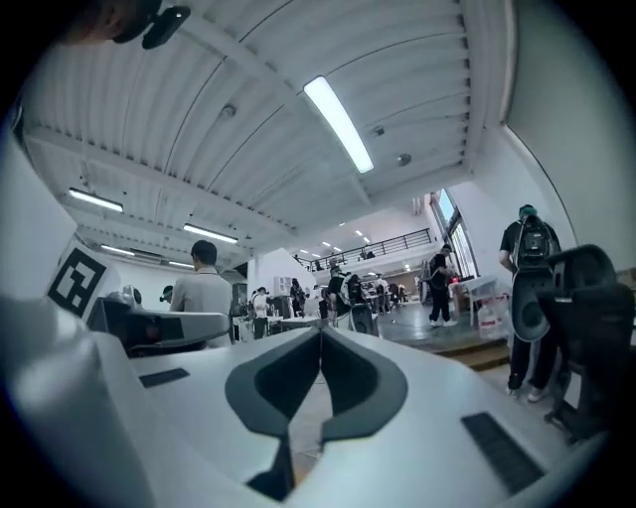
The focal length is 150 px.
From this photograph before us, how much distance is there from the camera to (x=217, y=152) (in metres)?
1.38

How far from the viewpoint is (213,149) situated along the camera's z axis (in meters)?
1.33

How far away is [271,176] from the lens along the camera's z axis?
1.95m

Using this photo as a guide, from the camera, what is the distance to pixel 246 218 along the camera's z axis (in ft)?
8.70

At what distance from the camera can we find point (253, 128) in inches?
48.81

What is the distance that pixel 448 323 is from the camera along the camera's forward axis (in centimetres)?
203.6

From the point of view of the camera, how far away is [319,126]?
133.9 cm

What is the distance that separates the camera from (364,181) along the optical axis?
2.24 meters

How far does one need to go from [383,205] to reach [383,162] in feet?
2.76

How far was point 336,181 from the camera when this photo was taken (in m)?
2.21

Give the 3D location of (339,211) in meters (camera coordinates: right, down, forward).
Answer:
(0.368, -0.885, 3.010)

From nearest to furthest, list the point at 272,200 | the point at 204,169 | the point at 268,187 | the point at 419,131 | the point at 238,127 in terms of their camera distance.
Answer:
the point at 238,127 → the point at 419,131 → the point at 204,169 → the point at 268,187 → the point at 272,200

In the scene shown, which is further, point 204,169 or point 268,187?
point 268,187

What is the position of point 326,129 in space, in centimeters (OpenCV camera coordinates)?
(5.4, -139.2, 137.9)

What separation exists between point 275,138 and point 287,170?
1.664 ft

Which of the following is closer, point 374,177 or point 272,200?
point 374,177

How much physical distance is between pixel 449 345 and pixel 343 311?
1.57m

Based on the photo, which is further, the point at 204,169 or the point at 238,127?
the point at 204,169

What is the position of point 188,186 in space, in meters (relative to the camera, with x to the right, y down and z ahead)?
(-1.978, -1.022, 1.676)

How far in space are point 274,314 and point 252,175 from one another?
326.7 centimetres

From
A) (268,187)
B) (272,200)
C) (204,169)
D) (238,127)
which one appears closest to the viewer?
(238,127)

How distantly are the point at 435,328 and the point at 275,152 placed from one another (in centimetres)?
369.7

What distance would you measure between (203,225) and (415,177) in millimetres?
4317
